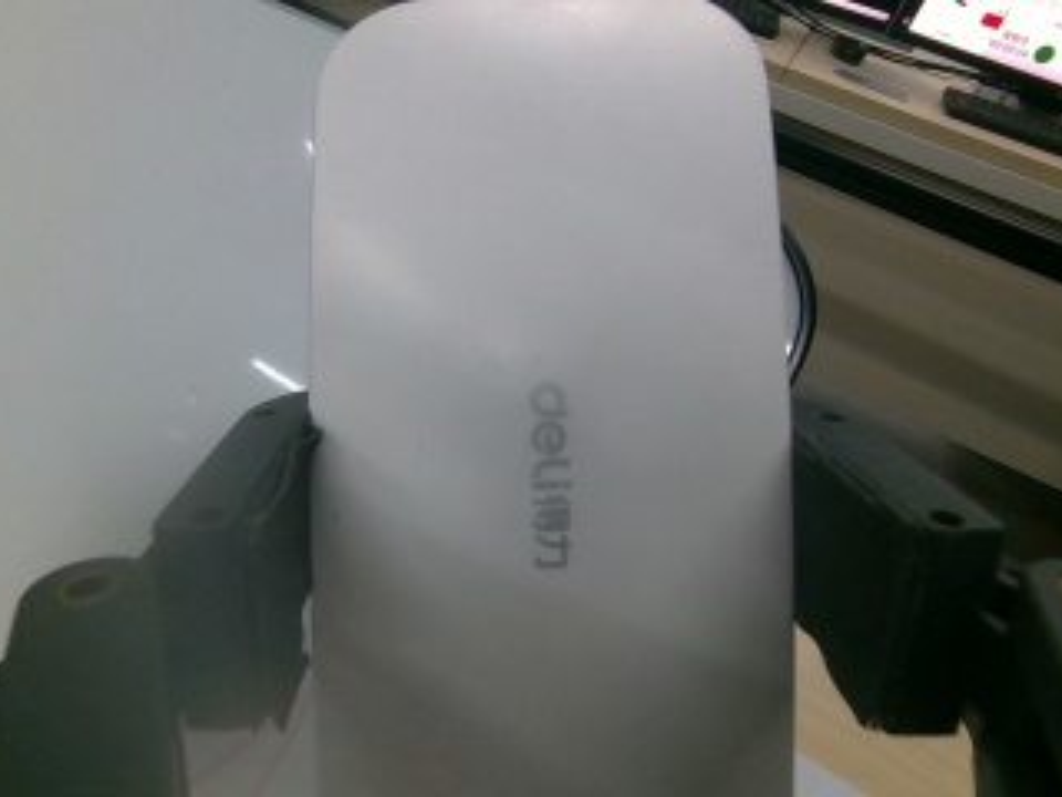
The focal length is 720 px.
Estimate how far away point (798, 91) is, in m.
1.237
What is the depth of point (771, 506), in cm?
8.7
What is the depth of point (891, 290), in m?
1.302
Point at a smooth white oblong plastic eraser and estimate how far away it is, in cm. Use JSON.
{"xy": [549, 373], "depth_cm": 8.6}
